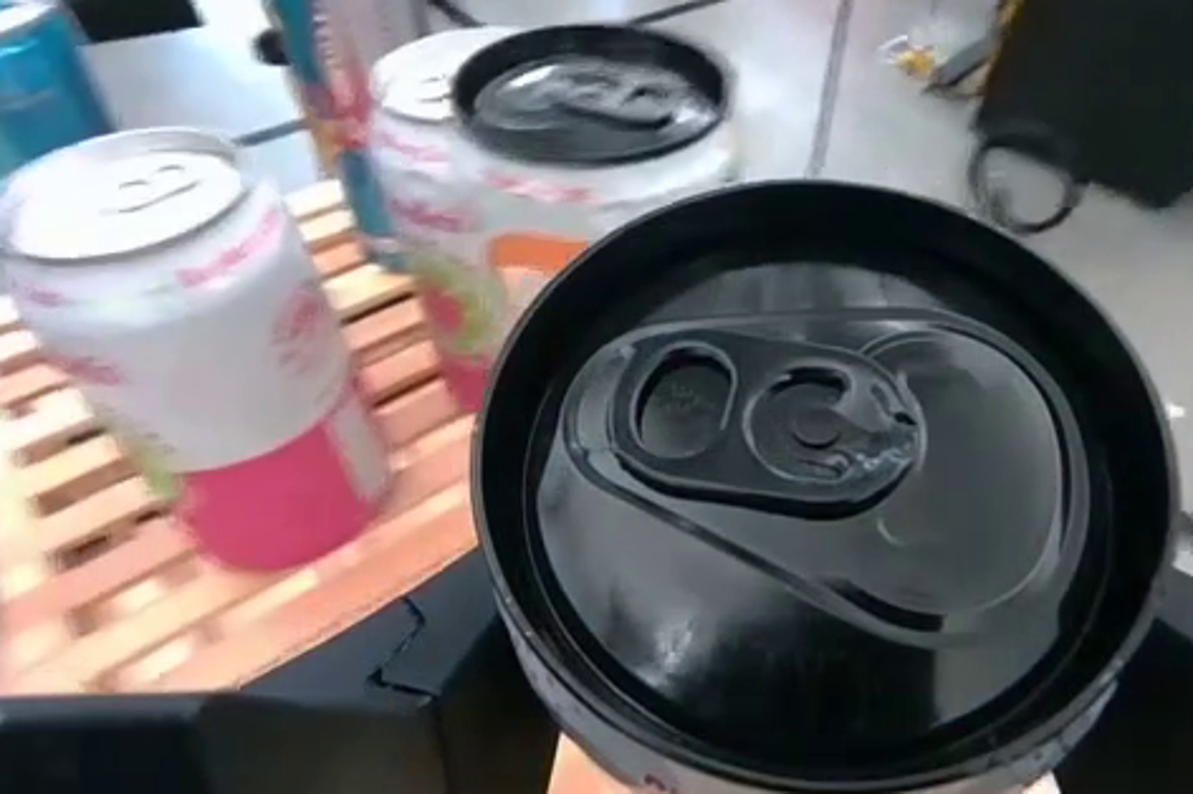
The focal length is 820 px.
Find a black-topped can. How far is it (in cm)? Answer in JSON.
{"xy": [822, 464], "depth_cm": 7.1}
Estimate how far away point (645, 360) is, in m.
0.079
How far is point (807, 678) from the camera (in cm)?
6.5
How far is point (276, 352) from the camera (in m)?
0.207
